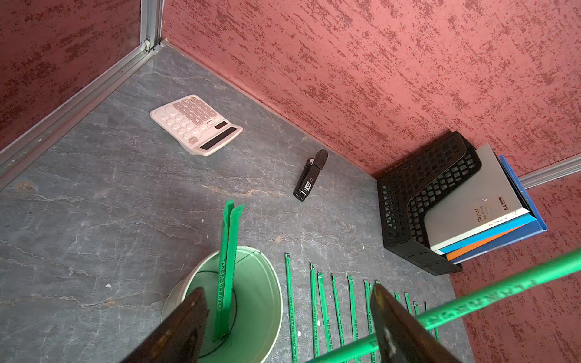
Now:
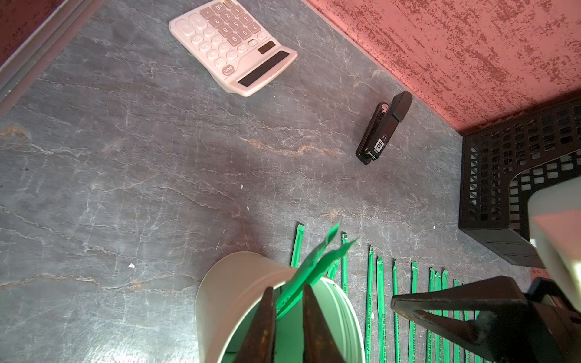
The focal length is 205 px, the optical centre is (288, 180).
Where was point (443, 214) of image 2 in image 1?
[369, 237]
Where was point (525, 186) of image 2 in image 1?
[420, 209]
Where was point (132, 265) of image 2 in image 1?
[108, 285]
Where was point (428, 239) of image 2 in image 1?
[359, 257]
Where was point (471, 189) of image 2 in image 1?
[387, 215]
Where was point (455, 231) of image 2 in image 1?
[381, 250]
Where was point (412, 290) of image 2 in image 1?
[351, 300]
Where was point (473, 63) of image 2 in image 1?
[365, 130]
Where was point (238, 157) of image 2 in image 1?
[199, 199]
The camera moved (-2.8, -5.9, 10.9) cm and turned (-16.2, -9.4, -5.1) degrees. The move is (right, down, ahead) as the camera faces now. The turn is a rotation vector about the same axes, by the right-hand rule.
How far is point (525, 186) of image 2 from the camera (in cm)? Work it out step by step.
In image 1: (420, 209)
Lens distortion: small
With the camera's turn undone = (420, 209) rotated by (16.2, 9.4, 5.1) degrees = (471, 165)
Shift in x = 471 - 525 = -54 px
Pixels from centre = 471 - 288 = 183 px
Depth = (focal length * move right - pixels from centre * move ahead) / shift = (205 * (-2.8) - 183 * 10.9) / (-54) = (-574 - 1994.7) / (-54) = -2568.7 / (-54) = 47.6 cm
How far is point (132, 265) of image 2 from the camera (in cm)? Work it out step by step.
In image 1: (108, 285)
Lens distortion: small, but non-square pixels can throw off triangulation
Depth: about 21.7 cm
